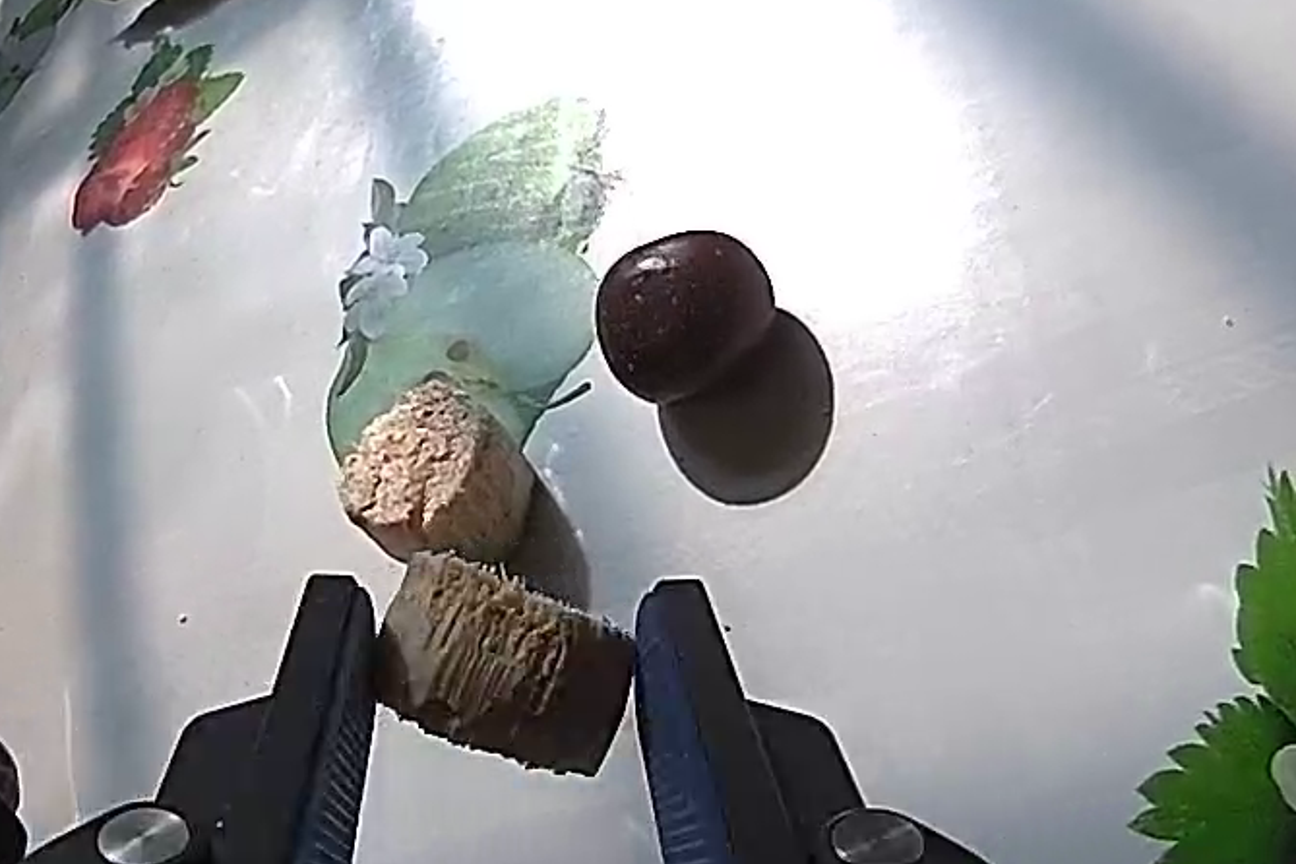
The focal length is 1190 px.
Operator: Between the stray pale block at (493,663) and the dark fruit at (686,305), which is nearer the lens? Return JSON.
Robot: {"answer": "stray pale block"}
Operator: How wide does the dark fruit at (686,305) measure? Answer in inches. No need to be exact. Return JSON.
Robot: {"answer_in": 1}
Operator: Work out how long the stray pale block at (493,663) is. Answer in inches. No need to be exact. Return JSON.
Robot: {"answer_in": 1}
